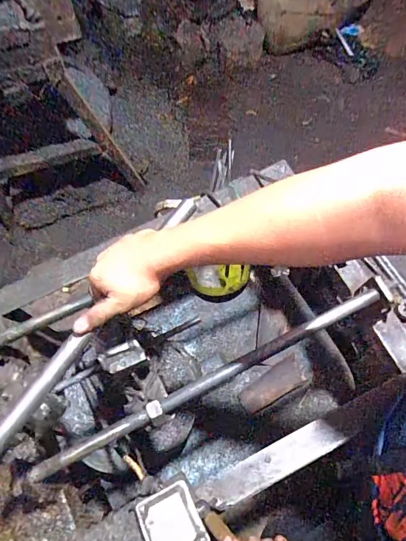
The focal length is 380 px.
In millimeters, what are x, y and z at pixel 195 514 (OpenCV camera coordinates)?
(-10, 322, 469)

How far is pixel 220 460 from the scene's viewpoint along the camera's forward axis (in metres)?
0.86

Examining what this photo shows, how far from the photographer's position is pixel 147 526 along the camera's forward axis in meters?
0.46

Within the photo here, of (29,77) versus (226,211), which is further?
(29,77)

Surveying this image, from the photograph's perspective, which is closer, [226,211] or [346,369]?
[226,211]

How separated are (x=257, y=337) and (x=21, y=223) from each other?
1.08 meters

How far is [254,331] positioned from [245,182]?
1.472 feet

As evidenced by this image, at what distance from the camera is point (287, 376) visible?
3.155ft

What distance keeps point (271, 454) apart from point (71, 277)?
1.504 feet

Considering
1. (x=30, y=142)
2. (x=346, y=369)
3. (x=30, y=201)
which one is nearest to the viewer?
(x=346, y=369)

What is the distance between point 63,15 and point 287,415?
1.18 metres

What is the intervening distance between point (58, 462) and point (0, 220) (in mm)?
1277

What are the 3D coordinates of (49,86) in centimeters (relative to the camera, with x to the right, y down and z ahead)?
(-42.4, -50.6, 113.7)

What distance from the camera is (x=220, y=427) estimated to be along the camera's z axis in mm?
910

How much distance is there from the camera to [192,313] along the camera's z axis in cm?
105.3

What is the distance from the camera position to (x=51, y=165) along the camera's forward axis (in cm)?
140.5

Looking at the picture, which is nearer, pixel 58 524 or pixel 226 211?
pixel 226 211

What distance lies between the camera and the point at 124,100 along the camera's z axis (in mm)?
1683

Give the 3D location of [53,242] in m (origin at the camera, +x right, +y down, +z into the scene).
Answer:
(-0.615, -0.109, 1.626)

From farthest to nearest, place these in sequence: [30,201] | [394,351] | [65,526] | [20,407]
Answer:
1. [30,201]
2. [394,351]
3. [65,526]
4. [20,407]

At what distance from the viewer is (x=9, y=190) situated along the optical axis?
1459 millimetres

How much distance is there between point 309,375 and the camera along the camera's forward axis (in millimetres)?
964

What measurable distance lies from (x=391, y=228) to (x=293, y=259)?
85mm
